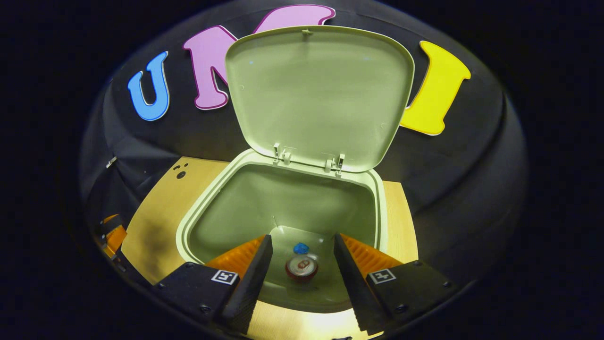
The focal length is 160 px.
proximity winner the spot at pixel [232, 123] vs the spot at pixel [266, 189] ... the spot at pixel [266, 189]
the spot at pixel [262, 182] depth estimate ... 26 cm
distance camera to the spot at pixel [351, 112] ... 14 cm
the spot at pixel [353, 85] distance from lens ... 11 cm
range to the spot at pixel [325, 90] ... 13 cm
